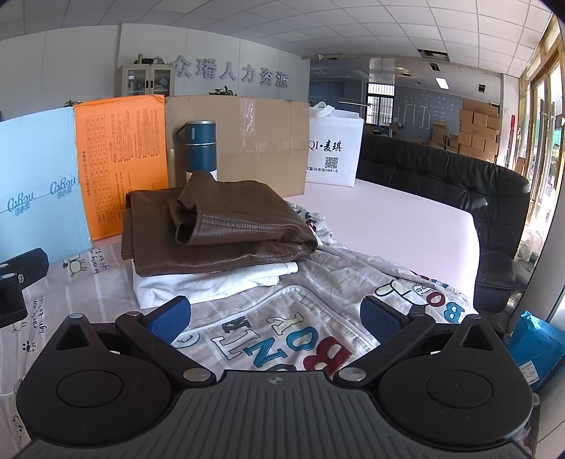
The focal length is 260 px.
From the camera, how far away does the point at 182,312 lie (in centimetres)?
11.6

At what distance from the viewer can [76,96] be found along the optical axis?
250.5 cm

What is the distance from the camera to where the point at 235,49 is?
13.010ft

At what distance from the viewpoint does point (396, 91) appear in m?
5.477

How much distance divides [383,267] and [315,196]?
1.579 feet

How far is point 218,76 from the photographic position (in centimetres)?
399.2

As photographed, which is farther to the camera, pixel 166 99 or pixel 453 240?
pixel 453 240

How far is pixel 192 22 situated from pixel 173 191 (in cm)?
424.7

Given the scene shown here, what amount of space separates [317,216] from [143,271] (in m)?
0.424

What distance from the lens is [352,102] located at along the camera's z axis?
573.0 centimetres

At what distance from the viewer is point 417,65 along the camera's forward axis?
12.990 feet

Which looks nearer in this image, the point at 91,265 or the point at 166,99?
the point at 91,265

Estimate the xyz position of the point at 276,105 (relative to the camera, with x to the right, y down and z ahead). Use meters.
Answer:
(0.009, -0.351, 0.656)

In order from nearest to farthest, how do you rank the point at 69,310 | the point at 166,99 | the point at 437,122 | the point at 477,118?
1. the point at 69,310
2. the point at 166,99
3. the point at 477,118
4. the point at 437,122

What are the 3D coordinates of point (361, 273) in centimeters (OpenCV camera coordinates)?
(11.7, 5.1, 33.8)

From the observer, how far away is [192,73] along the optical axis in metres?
3.650

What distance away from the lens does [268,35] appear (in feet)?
12.282

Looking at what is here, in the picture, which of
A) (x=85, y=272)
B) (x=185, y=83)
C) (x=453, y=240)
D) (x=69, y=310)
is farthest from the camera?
(x=185, y=83)

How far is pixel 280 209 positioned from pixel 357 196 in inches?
20.30

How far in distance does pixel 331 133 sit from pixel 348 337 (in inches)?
28.76

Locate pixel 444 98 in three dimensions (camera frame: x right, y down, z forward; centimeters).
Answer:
(424.6, -340.1, 489.3)

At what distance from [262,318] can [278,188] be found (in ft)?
1.662

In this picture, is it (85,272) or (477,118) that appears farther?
(477,118)
